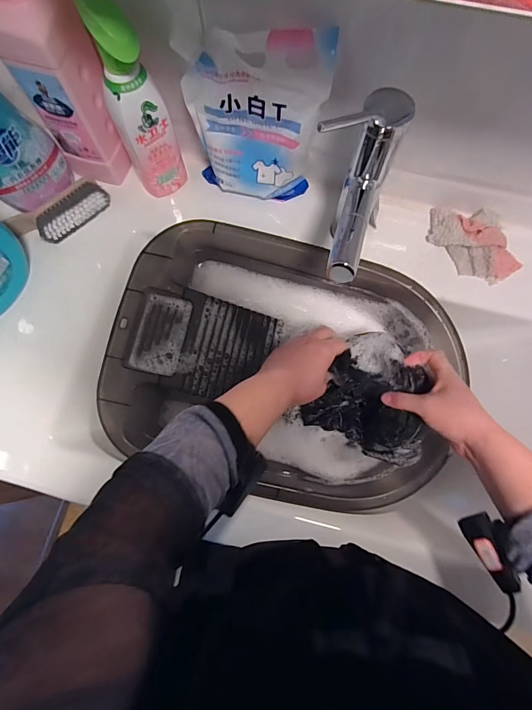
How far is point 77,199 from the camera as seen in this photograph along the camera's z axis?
1.667 ft

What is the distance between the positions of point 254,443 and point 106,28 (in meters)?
0.410

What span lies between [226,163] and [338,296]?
242 mm

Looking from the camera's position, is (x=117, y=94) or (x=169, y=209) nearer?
(x=117, y=94)

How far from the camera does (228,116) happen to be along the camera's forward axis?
1.445 feet

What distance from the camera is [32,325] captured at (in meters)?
0.580

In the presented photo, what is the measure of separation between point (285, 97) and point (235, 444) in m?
0.371

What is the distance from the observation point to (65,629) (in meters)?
0.190

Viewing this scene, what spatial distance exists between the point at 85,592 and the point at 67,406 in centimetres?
32.9

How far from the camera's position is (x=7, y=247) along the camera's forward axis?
0.469m

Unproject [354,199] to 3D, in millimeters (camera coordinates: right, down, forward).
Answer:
(96, -168, 400)

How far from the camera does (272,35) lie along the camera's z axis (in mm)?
350

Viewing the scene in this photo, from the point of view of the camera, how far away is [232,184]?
518mm

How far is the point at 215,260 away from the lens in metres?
0.549

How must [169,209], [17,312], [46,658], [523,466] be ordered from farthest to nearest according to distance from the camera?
[169,209], [17,312], [523,466], [46,658]

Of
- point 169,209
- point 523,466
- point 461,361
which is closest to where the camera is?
point 523,466

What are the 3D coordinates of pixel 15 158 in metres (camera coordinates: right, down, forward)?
(-0.302, -0.237, 0.444)

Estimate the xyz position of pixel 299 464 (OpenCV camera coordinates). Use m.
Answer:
(0.047, 0.155, 0.520)

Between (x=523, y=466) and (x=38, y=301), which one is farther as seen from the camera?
(x=38, y=301)

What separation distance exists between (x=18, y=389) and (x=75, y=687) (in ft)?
1.821

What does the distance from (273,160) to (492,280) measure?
33.8 cm

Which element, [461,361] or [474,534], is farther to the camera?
[461,361]

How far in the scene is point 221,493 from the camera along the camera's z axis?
0.315m
